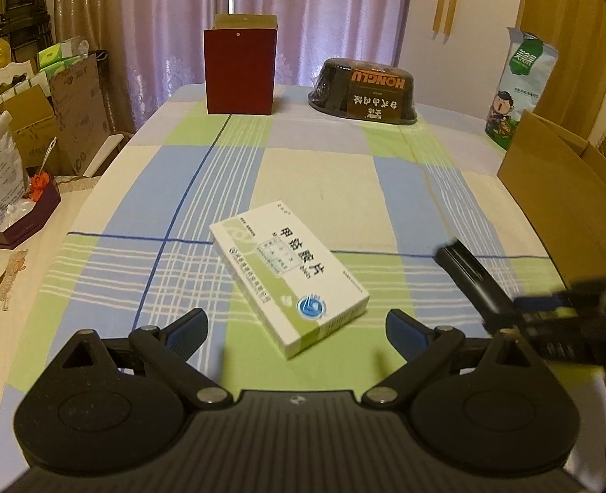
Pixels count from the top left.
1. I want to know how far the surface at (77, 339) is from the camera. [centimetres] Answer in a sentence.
Looking through the camera, the surface at (77, 339) is about 7.2 cm away.
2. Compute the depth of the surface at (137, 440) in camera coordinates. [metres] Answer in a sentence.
The distance from the camera to the surface at (137, 440) is 0.041 m.
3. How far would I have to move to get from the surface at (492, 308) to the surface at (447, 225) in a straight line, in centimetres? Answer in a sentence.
Going straight from the surface at (492, 308) to the surface at (447, 225) covers 11.6 cm.
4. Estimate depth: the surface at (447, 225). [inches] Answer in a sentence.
The surface at (447, 225) lies at roughly 11.7 in from the camera.
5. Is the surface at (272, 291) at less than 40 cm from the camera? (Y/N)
Y.
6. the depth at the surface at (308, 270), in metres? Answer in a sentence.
Along the camera's viewing axis, the surface at (308, 270) is 0.209 m out.
